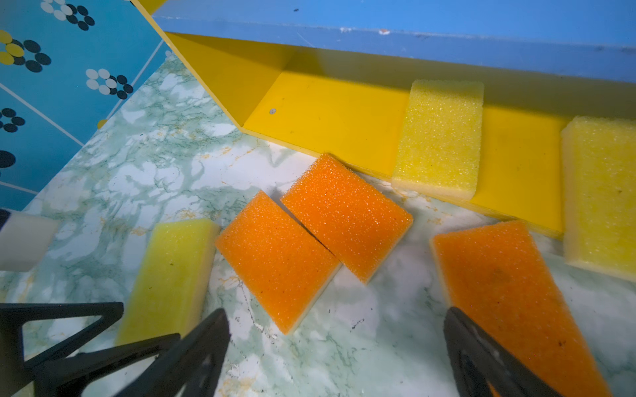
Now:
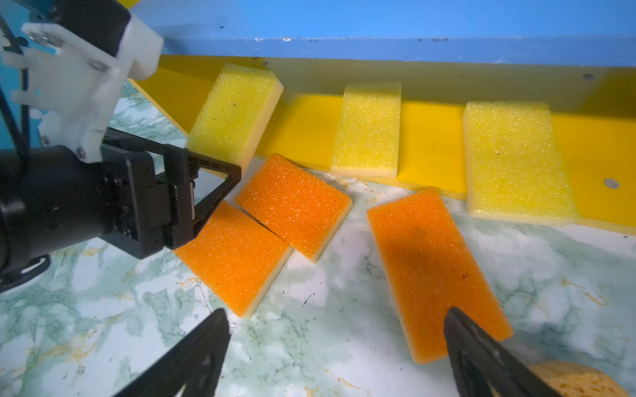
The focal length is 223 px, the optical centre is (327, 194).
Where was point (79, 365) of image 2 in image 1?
hidden
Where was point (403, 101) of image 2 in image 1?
[484, 106]
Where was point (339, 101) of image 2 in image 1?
[404, 99]
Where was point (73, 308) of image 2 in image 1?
[123, 285]
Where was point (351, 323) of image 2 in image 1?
[406, 364]
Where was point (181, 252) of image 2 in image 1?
[226, 250]
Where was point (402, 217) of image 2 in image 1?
[479, 252]
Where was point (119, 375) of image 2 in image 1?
hidden
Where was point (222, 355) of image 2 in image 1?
on the gripper
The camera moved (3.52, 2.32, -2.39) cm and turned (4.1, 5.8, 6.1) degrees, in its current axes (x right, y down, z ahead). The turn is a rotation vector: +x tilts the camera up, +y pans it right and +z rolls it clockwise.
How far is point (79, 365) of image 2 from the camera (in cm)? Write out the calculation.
Same point in image 1: hidden, so can't triangulate
Depth by eye ~ 21.4 cm
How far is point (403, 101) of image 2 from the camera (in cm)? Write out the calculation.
Same point in image 1: (484, 106)
Lens distortion: small
With the camera's turn undone = (484, 106) rotated by (-4.1, -5.8, -6.1) degrees = (441, 115)
Parallax in x = 441 - 403 = 38 px
Pixels from centre = 441 - 327 = 114 px
Depth = (focal length * move right - pixels from centre * move ahead) / parallax = (223 * 3.52 - 114 * (-2.39)) / 38 = (784.96 - (-272.46)) / 38 = 1057.42 / 38 = 27.8 cm
